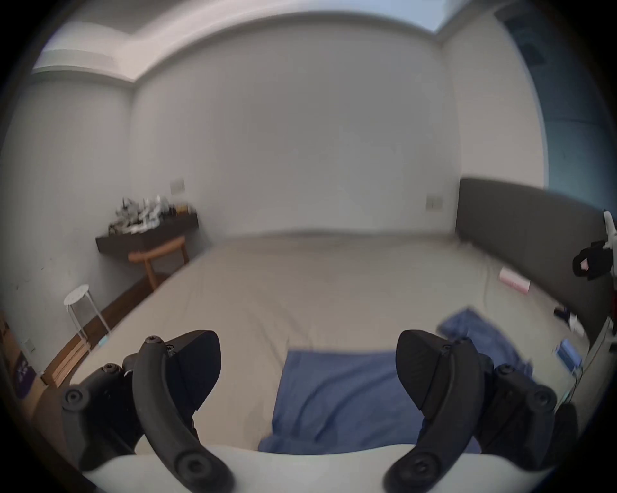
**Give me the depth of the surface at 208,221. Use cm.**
142 cm

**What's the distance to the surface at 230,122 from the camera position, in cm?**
112 cm

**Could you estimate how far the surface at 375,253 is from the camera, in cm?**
102 cm

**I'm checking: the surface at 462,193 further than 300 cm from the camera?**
no

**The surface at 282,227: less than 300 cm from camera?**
yes

